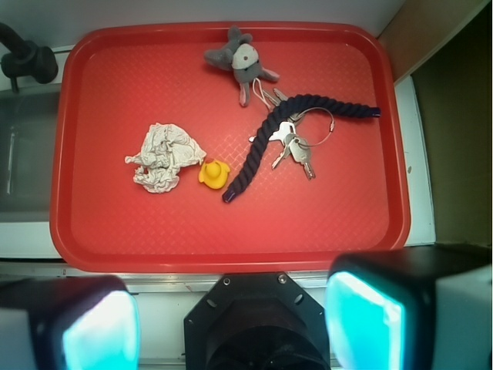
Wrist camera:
For this image, determine the depth of the yellow rubber duck. In inches, please. Round it. 11
How far is the crumpled white cloth from me, looking through this camera? In inches, please. Round it. 11
So how far away from us is the red tray in this picture? In inches, please. Round it. 11
